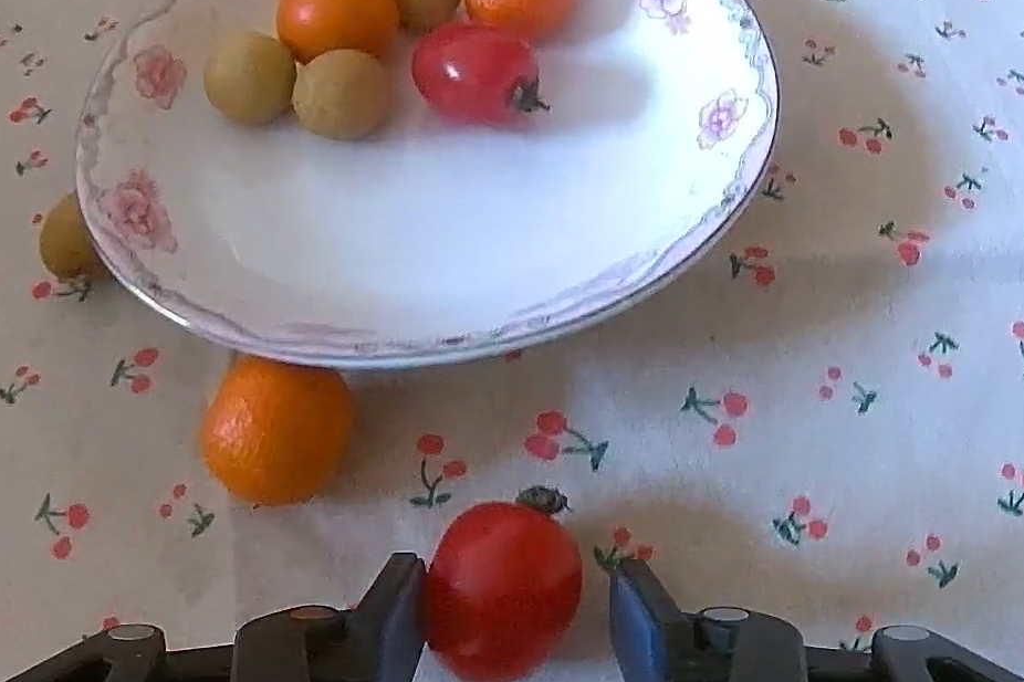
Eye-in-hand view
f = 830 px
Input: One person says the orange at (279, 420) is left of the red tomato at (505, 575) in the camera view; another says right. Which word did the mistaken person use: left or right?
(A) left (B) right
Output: B
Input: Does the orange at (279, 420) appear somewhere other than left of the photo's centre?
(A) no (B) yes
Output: A
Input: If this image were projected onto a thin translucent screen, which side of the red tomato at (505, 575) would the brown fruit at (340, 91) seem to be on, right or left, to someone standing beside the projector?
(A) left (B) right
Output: A
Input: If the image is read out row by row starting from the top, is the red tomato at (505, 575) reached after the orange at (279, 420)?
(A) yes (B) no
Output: A
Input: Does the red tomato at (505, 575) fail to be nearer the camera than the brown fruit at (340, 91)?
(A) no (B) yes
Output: A
